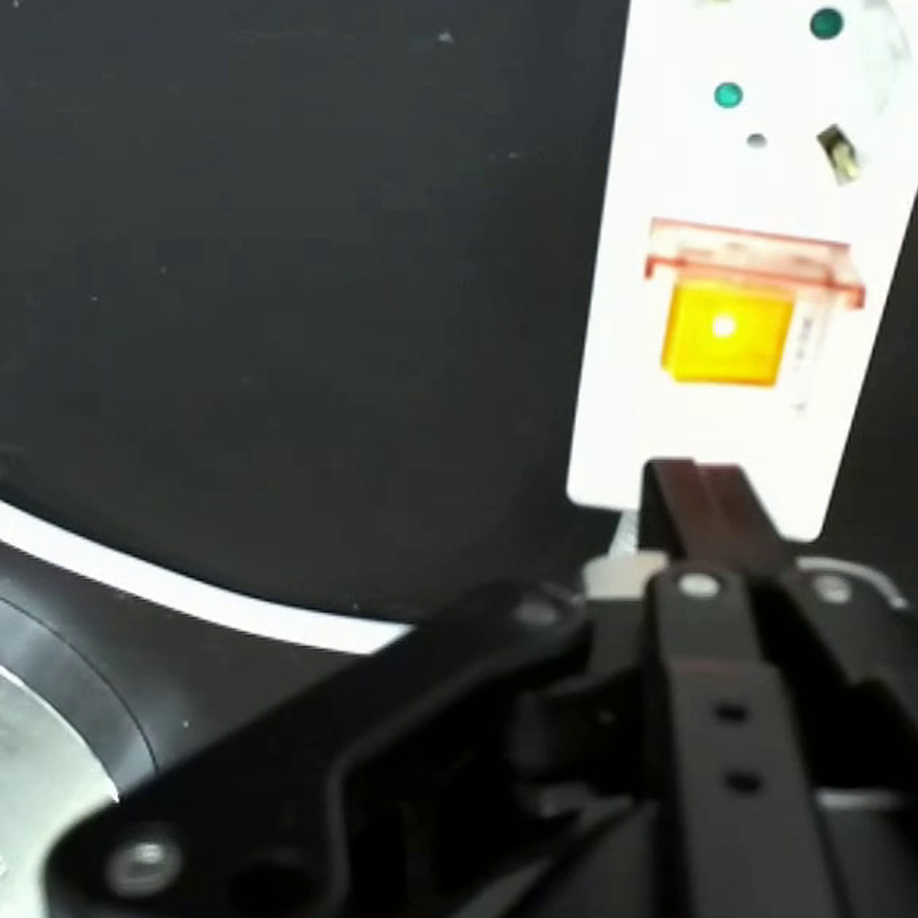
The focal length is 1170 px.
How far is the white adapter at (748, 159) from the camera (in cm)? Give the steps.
Real span ≈ 5.0 cm
Edge pixels: (613, 139), (917, 186)
Apparent span = √((917 - 613)² + (186 - 139)²) = 308 px
Distance from the camera = focal length × real span / apparent span = 1170 × 5.0 / 308 = 19.0 cm
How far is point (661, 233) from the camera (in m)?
0.199
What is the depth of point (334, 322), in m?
0.261
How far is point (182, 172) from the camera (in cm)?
25.0
